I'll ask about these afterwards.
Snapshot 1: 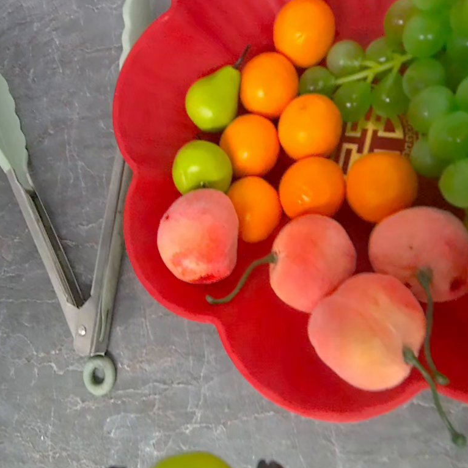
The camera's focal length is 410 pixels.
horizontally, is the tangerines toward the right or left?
right

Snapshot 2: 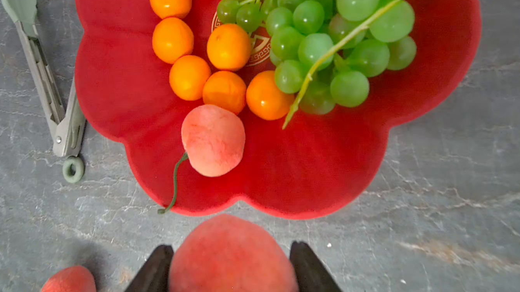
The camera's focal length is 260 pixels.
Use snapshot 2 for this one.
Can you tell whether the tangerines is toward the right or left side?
left

